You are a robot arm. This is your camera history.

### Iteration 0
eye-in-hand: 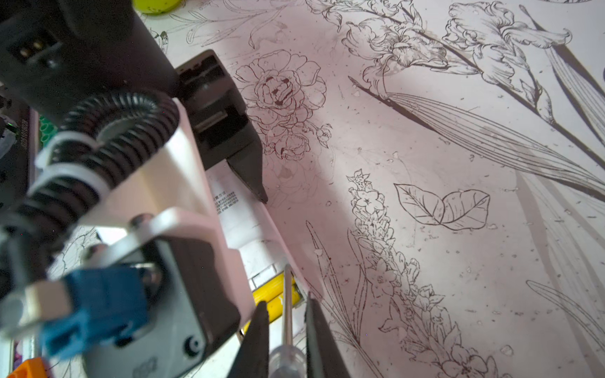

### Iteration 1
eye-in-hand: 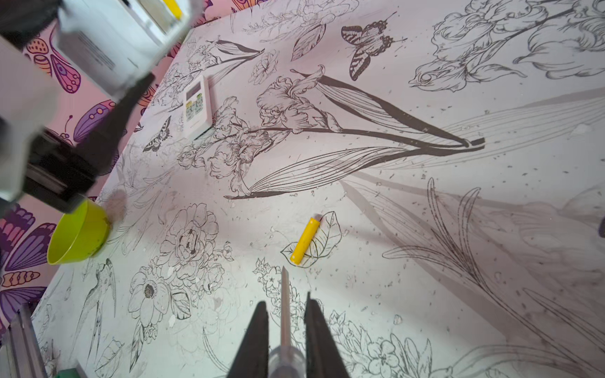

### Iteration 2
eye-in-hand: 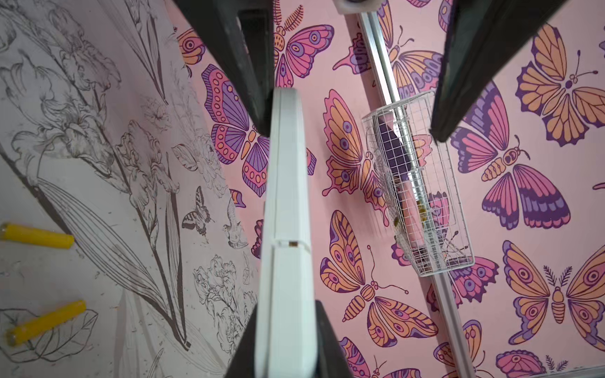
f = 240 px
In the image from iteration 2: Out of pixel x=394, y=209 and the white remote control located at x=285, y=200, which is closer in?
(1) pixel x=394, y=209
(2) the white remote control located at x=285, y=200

(2) the white remote control located at x=285, y=200

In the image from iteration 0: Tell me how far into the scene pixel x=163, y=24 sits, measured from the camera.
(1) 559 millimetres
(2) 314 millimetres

(2) 314 millimetres

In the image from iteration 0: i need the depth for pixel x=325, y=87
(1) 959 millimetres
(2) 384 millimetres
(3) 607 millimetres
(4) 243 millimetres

(4) 243 millimetres

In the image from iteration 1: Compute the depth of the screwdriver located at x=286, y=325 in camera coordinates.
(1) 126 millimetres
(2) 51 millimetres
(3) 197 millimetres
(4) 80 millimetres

(4) 80 millimetres

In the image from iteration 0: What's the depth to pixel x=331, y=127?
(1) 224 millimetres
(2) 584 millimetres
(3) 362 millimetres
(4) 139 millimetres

(1) 224 millimetres

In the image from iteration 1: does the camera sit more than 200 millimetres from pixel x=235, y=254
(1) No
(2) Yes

(2) Yes

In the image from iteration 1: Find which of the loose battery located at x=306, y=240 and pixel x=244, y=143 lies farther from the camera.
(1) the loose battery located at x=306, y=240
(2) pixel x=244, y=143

(2) pixel x=244, y=143

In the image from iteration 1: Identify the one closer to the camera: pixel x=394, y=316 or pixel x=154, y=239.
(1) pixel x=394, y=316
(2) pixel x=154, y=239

(1) pixel x=394, y=316

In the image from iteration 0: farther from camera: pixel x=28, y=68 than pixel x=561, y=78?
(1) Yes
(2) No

(2) No

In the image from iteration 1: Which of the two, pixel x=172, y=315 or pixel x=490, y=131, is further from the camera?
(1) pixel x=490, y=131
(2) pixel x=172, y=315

(2) pixel x=172, y=315

